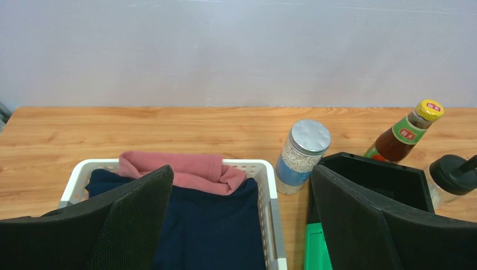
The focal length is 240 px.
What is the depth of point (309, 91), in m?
0.544
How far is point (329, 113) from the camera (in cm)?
57.6
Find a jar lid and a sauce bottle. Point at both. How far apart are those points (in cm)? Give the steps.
Jar lid: at (310, 138), depth ~ 33.8 cm
Sauce bottle: at (393, 145), depth ~ 39.0 cm
Difference across the image ~ 15.0 cm
Depth difference = 39.0 - 33.8 = 5.2 cm
Total distance = sqrt(difference across the image**2 + depth difference**2) = sqrt(15.0**2 + 5.2**2) = 15.9 cm
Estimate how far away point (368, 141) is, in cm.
53.6
